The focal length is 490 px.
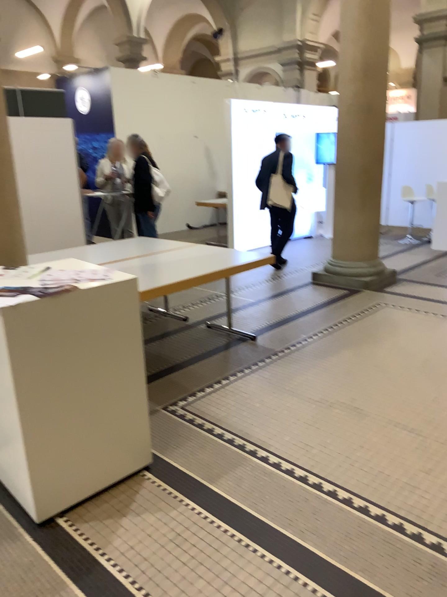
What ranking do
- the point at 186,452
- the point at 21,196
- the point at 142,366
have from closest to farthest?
the point at 142,366
the point at 186,452
the point at 21,196

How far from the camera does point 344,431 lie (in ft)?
9.00

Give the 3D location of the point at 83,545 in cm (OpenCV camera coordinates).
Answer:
(-57, 101, 201)

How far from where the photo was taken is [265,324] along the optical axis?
4.49m

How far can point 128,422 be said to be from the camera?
236 centimetres

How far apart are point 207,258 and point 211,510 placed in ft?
6.38

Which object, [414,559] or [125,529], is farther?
[125,529]

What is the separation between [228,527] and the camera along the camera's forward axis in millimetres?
2082

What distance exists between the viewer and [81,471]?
222 cm

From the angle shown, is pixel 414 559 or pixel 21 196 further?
pixel 21 196

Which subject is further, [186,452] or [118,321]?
[186,452]

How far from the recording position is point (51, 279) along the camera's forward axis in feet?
7.22

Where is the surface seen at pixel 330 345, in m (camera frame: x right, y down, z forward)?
(0.86, 0.39, 3.99)

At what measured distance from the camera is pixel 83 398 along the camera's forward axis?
85.0 inches

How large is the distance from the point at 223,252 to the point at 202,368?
0.93 metres

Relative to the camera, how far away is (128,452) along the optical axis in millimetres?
2391

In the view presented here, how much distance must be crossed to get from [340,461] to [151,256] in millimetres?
2013

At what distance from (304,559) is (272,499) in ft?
1.19

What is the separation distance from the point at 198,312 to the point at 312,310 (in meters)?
1.12

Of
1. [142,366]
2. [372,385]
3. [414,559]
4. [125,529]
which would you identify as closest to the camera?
[414,559]

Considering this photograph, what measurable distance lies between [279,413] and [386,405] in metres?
0.66

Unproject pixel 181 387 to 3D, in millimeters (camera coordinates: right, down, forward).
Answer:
(-294, 619, 3391)

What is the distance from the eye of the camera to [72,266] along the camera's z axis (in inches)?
99.1
